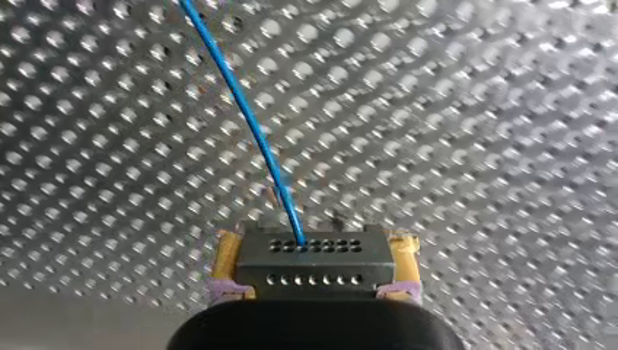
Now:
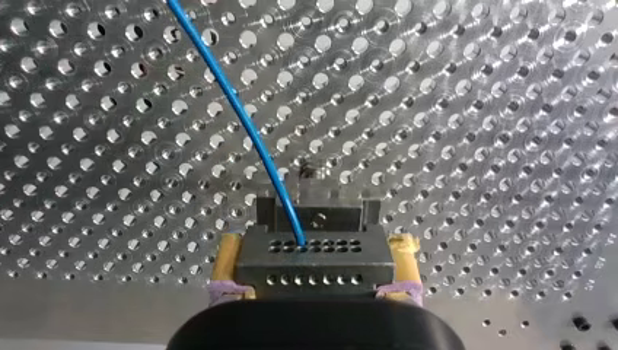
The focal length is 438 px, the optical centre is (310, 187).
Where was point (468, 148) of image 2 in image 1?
[472, 184]
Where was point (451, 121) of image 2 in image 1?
[457, 157]
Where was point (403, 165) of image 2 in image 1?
[406, 195]
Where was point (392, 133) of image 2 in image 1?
[399, 164]
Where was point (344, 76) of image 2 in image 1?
[356, 106]
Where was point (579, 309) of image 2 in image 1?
out of view
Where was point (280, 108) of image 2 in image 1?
[293, 131]
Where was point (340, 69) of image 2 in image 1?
[353, 99]
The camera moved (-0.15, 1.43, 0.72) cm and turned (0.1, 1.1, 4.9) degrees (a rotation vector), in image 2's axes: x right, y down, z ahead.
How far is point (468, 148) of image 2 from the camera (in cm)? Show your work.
Match in image 1: (472, 184)
Lens distortion: small
Corrected for the turn = (472, 184) rotated by (-0.1, -1.1, -4.9) degrees = (462, 171)
Disparity in y = 171 - 148 = 23 px
Pixels from centre = 171 - 187 = -16 px
Depth = (focal length * move down - pixels from centre * move ahead) / disparity = (438 * 1.43 - (-16) * 0.72) / 23 = (626.34 - (-11.52)) / 23 = 637.86 / 23 = 27.7 cm
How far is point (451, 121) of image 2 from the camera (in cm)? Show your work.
Match in image 1: (457, 157)
Lens distortion: small
Corrected for the turn = (457, 157) rotated by (-0.1, -1.1, -4.9) degrees = (445, 146)
Disparity in y = 146 - 121 = 25 px
Pixels from centre = 146 - 187 = -41 px
Depth = (focal length * move down - pixels from centre * move ahead) / disparity = (438 * 1.43 - (-41) * 0.72) / 25 = (626.34 - (-29.52)) / 25 = 655.86 / 25 = 26.2 cm
